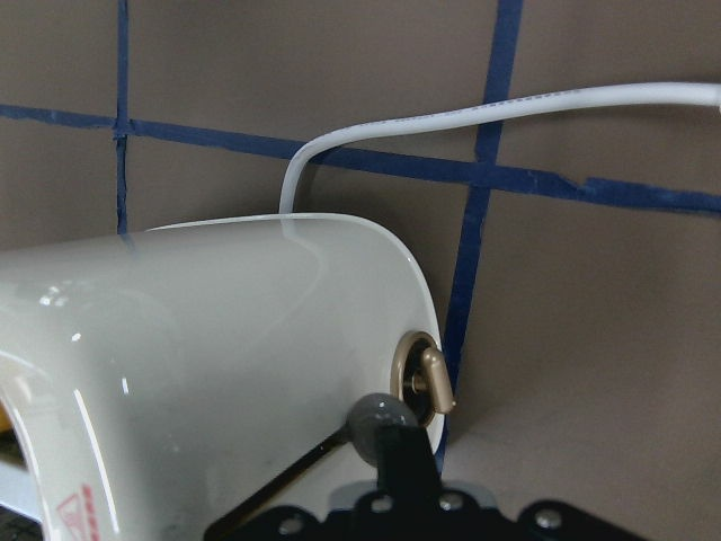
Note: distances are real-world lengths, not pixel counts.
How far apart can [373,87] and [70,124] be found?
245 mm

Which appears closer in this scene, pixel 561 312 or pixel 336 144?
pixel 561 312

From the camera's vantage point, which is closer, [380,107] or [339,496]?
[339,496]

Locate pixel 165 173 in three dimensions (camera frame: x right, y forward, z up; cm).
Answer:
(-12.6, 32.4, 5.9)

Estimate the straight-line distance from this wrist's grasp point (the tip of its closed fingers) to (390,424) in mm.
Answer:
12

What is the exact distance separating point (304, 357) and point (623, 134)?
0.469 ft

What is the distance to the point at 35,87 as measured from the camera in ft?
1.247

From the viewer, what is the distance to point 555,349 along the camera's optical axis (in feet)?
0.723

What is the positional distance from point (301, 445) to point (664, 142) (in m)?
0.164

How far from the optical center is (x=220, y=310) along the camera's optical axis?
0.146 m

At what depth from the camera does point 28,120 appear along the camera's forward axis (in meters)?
0.391

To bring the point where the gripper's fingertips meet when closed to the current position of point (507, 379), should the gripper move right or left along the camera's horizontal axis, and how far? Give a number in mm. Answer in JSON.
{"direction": "right", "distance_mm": 52}

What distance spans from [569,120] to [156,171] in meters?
0.247

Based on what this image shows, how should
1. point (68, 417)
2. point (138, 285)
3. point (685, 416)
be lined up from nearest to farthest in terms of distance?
point (68, 417), point (138, 285), point (685, 416)

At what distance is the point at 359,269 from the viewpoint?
0.643 feet

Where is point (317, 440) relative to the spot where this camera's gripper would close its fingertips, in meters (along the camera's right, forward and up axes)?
(-0.026, -0.005, 0.009)

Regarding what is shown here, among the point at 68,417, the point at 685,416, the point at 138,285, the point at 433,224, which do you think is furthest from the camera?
the point at 433,224

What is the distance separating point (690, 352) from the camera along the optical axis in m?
0.195

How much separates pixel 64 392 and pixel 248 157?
0.192 meters

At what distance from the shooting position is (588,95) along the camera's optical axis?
19.4 cm

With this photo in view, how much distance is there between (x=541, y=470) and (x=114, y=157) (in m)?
0.318

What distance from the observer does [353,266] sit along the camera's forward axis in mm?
195

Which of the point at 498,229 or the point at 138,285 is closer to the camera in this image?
the point at 138,285

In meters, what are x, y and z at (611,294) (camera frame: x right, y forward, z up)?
(0.096, 0.206, -0.011)

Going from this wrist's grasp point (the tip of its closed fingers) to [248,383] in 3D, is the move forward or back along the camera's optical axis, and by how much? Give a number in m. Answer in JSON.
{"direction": "back", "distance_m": 0.019}

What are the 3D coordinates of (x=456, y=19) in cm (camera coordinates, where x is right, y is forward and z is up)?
(3.8, 21.9, 10.4)

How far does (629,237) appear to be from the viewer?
0.653 ft
